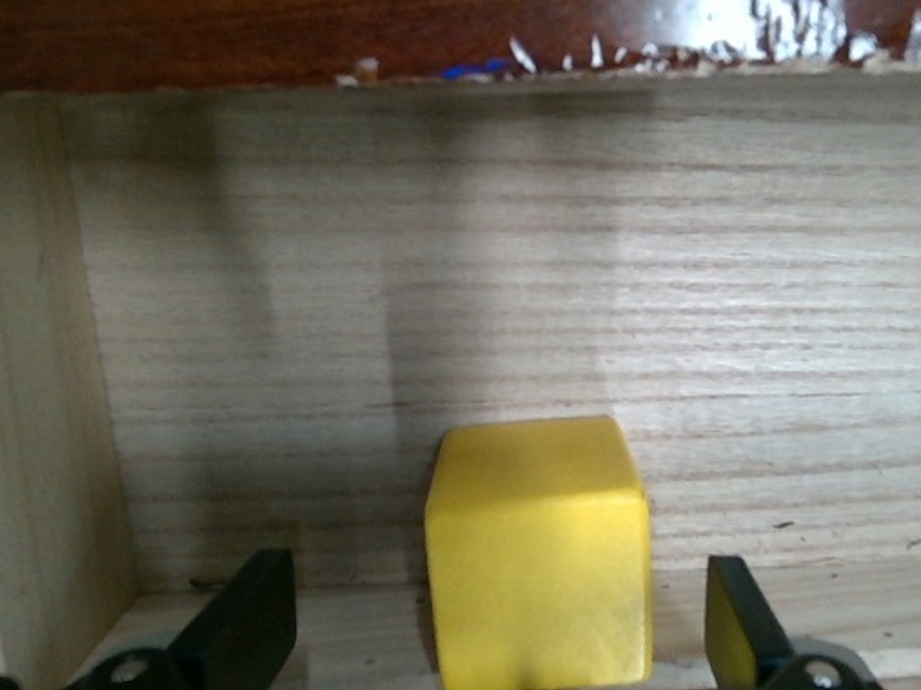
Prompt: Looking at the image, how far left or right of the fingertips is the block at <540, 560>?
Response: Right: 0.008 meters.

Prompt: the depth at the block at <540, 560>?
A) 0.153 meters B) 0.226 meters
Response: A

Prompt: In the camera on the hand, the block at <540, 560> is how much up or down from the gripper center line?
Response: Up: 0.008 meters.

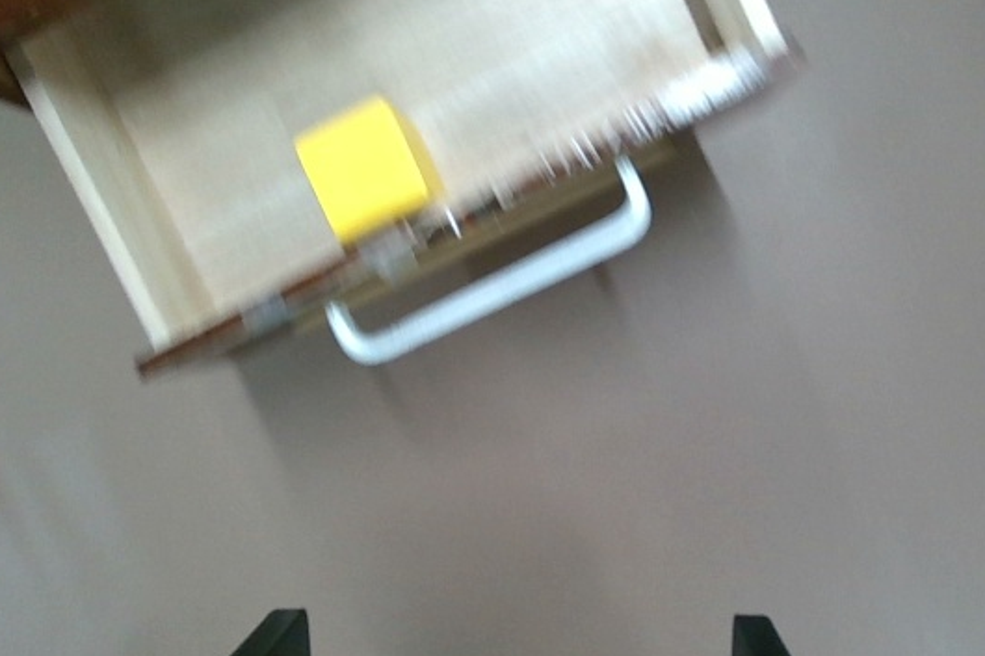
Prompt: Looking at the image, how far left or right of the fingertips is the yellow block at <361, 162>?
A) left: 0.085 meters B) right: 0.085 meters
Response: A

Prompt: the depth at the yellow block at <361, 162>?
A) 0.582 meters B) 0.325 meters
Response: B

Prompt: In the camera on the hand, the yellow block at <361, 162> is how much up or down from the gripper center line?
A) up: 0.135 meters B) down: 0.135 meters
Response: A

